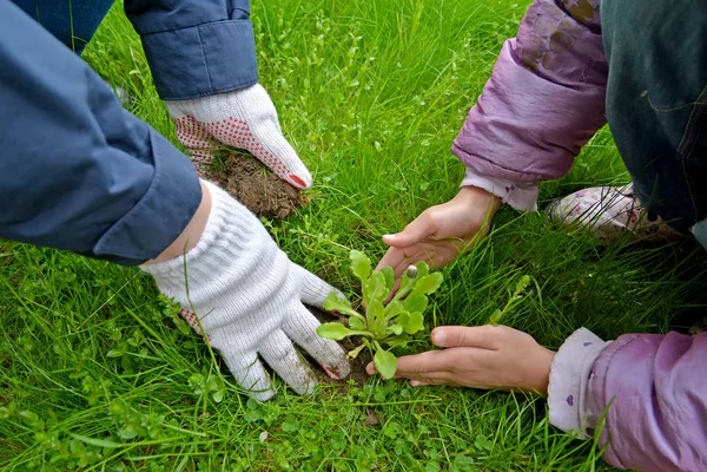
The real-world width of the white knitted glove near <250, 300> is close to ten centimetres.
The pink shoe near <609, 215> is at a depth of eighty-three centimetres.
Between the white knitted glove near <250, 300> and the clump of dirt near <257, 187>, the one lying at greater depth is the clump of dirt.
